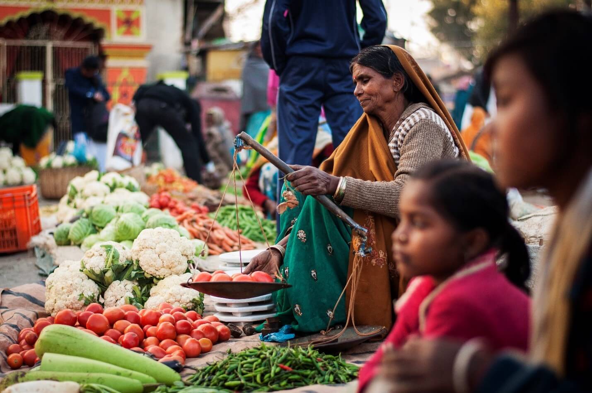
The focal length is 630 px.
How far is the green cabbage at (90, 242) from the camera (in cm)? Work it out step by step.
Endpoints: (80, 248), (99, 235)
Real size ≈ 18.9 cm
Size in pixels = √((99 - 80)² + (248 - 235)²) = 23 px
Distance = focal length · real size / size in pixels = 630 · 18.9 / 23 = 517.7 cm
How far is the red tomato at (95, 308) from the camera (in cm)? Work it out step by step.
Endpoints: (86, 306), (103, 310)
Real size ≈ 9.2 cm
Size in pixels = √((103 - 86)² + (310 - 306)²) = 17 px
Distance = focal length · real size / size in pixels = 630 · 9.2 / 17 = 340.9 cm
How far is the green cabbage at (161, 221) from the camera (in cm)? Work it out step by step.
Endpoints: (145, 224), (178, 224)
Real size ≈ 24.8 cm
Size in pixels = 178 - 145 = 33 px
Distance = focal length · real size / size in pixels = 630 · 24.8 / 33 = 473.5 cm
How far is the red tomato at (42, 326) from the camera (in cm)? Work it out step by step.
Endpoints: (36, 334), (51, 321)
Real size ≈ 10.0 cm
Size in pixels = √((51 - 36)² + (334 - 321)²) = 20 px
Distance = focal length · real size / size in pixels = 630 · 10.0 / 20 = 315.0 cm
